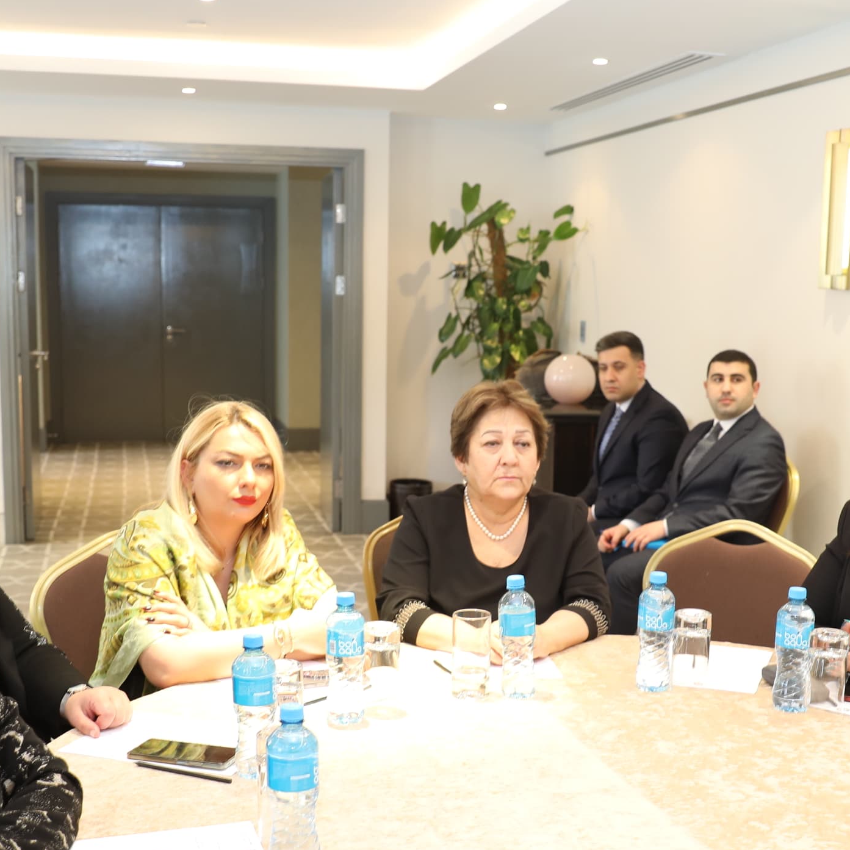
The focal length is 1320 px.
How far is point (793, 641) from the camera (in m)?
2.64
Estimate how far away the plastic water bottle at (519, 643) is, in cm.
284.6
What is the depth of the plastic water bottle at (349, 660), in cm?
264.6
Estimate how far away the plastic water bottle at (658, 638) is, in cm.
277.7
